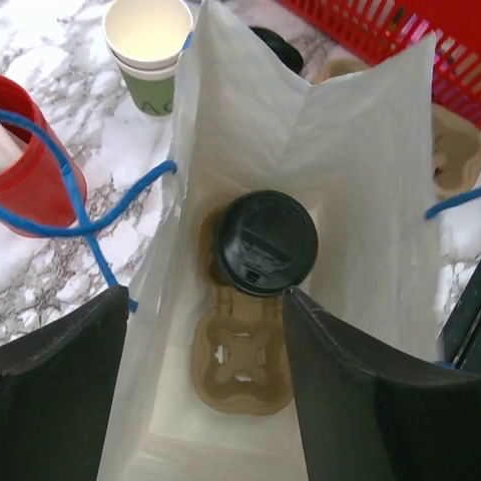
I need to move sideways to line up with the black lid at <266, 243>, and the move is 1.7 inches to the right.
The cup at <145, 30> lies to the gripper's left.
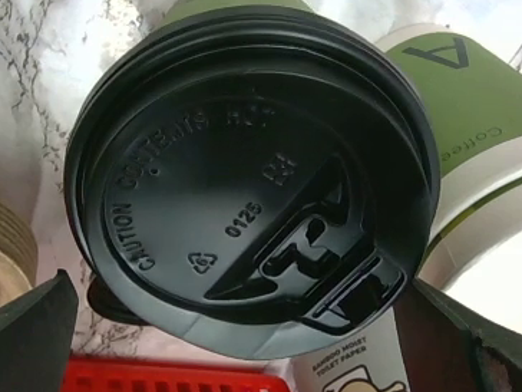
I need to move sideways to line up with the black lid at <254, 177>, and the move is 0.2 inches to the right.
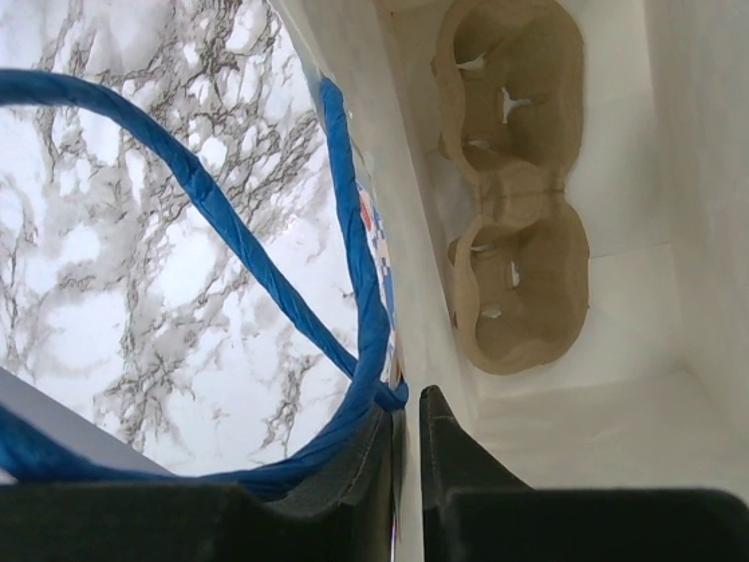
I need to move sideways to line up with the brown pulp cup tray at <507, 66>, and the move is 2.1 inches to the right.
